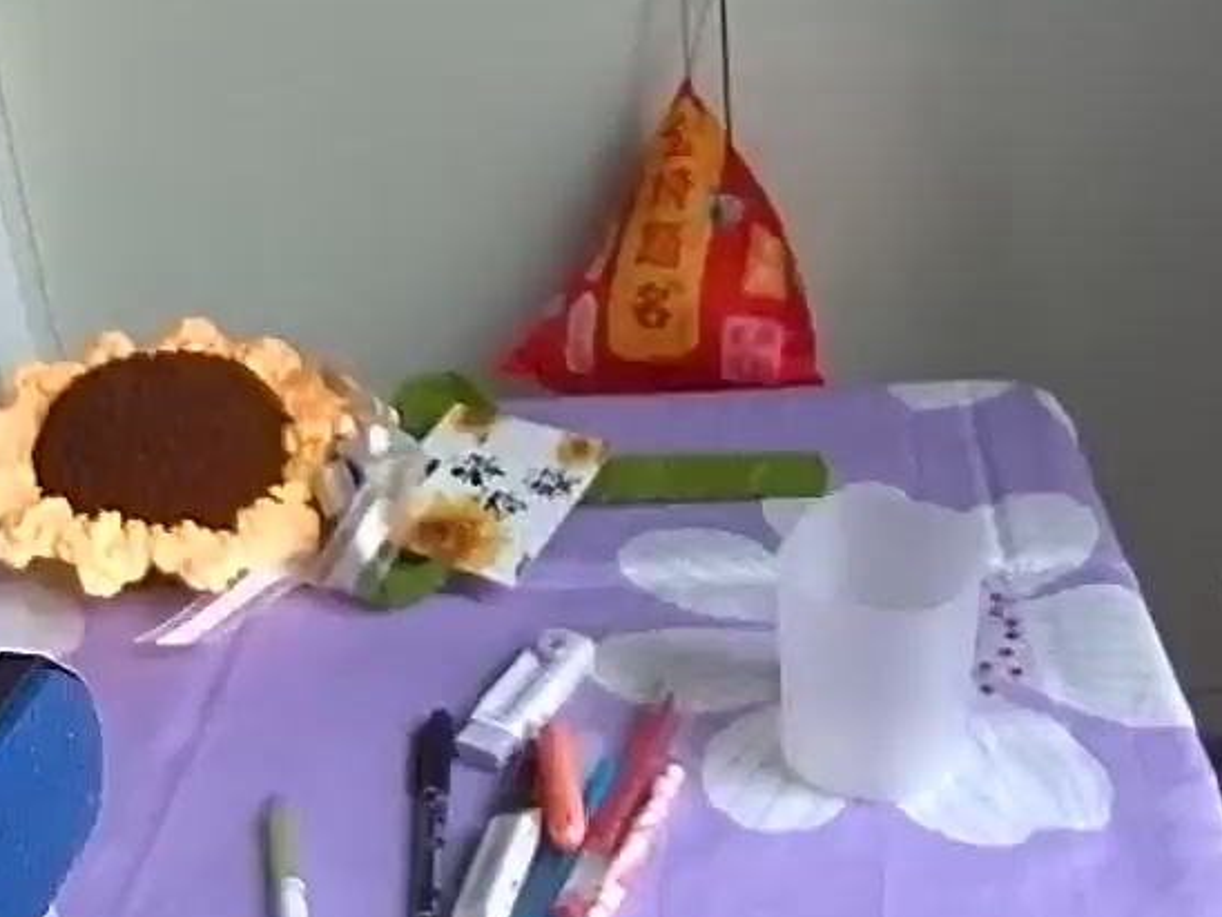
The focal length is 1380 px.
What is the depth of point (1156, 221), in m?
0.951
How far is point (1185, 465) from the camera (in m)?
1.034
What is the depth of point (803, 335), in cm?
80.5
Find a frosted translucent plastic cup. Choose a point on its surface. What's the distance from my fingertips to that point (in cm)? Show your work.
Where the fingertips would meet: pixel (690, 641), depth ~ 12.9 cm
Frosted translucent plastic cup: pixel (908, 634), depth ~ 44.7 cm
Ahead = object depth - fingertip depth = 44.7 - 12.9 = 31.8 cm
Right of the fingertips ~ 7.6 cm
Down from the fingertips ~ 8.8 cm
Total distance = sqrt(ahead**2 + right**2 + down**2) = sqrt(31.8**2 + 7.6**2 + 8.8**2) = 33.9 cm
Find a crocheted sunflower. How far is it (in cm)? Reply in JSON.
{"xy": [177, 454], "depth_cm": 61.9}
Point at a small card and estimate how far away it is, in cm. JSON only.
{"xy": [487, 494], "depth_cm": 63.8}
